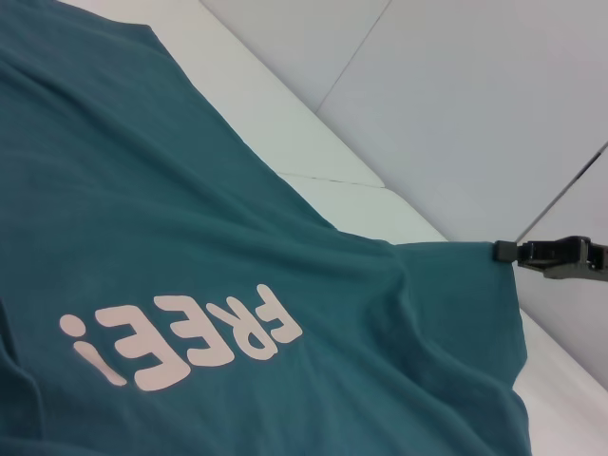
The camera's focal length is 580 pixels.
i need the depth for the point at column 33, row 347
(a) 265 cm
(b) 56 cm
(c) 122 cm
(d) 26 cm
(d) 26 cm
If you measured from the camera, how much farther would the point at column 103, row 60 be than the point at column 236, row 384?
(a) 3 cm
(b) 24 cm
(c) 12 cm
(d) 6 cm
(b) 24 cm
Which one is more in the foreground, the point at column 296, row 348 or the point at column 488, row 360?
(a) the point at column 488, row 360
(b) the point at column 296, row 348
(b) the point at column 296, row 348
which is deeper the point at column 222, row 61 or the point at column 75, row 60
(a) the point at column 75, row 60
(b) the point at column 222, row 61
(b) the point at column 222, row 61
